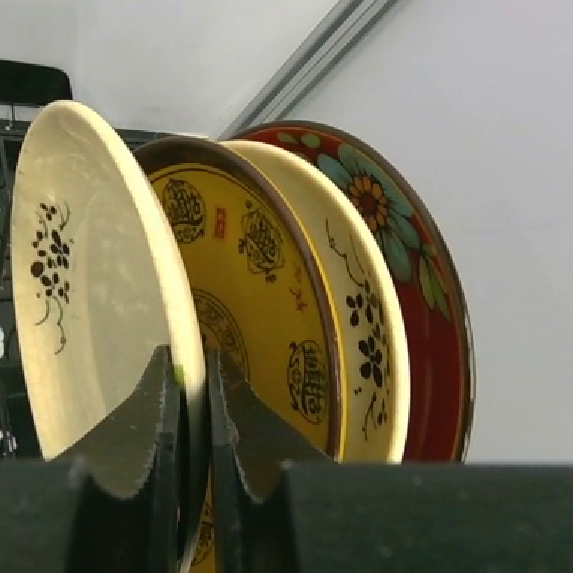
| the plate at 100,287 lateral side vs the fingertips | left |
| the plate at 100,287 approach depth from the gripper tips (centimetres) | 4.9 |
